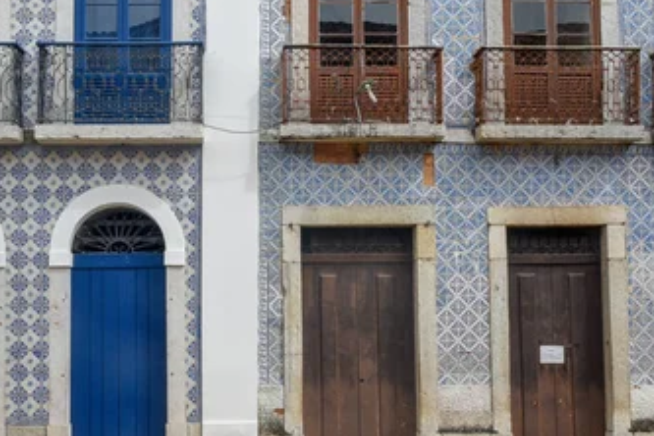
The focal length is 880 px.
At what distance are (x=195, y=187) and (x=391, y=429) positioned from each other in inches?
129

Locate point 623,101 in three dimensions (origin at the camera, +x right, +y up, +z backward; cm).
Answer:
(312, 123, -970)

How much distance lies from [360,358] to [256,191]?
81.8 inches

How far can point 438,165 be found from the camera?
9.49 metres

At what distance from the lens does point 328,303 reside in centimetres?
936

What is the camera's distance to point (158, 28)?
9.39m

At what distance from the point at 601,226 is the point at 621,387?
1.70m

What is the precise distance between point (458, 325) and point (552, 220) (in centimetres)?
150

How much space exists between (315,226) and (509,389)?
265 cm

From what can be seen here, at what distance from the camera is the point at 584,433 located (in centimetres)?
949

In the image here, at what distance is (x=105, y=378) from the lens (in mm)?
8927

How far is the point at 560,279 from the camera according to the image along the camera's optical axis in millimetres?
9731

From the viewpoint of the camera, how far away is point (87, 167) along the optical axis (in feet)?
29.7

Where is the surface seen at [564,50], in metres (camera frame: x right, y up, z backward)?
(2.49, 1.76, -9.63)

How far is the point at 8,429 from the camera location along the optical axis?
8.64 meters

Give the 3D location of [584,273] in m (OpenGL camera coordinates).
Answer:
(2.76, -0.61, -9.75)

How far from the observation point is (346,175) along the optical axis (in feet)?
30.7

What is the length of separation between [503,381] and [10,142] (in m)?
5.66
